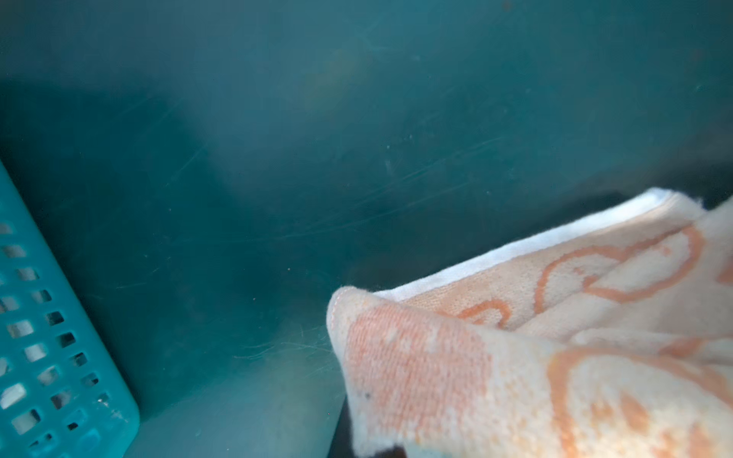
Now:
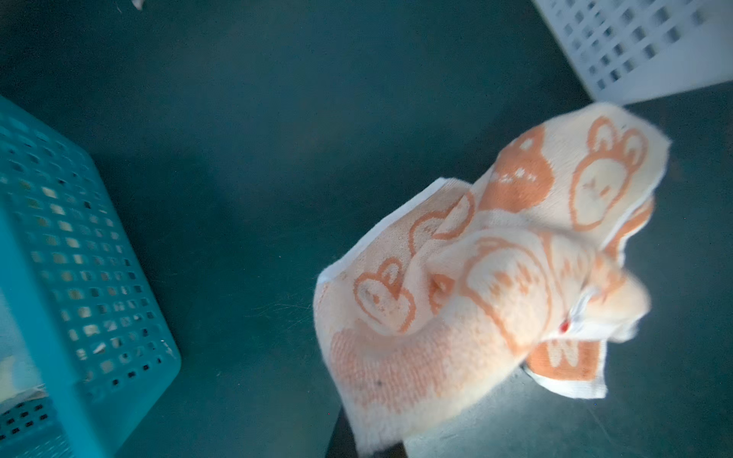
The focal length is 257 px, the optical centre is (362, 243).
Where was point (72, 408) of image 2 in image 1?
out of view
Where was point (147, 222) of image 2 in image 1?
[69, 202]
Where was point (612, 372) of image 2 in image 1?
out of view
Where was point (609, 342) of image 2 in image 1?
out of view
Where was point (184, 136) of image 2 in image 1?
[115, 47]
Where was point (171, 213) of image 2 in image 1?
[105, 188]
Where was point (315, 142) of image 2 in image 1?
[353, 68]
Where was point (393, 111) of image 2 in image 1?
[508, 8]
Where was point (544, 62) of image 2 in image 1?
out of view
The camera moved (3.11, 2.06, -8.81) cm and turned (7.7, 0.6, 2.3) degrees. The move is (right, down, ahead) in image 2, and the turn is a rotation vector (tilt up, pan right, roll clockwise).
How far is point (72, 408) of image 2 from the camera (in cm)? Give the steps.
In image 1: out of view, so can't triangulate
Estimated depth ≈ 11.7 cm
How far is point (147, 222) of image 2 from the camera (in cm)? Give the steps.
In image 1: (69, 202)
Lens distortion: small
Corrected for the turn = (69, 202) rotated by (-7.7, -0.6, -2.3) degrees = (65, 248)
Disparity in x = 65 − 147 = -82 px
Pixels from centre = 65 − 362 = -297 px
Depth = (focal length × move right − pixels from centre × move ahead) / disparity = (257 × 3.11 − (-297) × (-8.81)) / (-82) = (799.27 − 2616.57) / (-82) = -1817.3 / (-82) = 22.2 cm
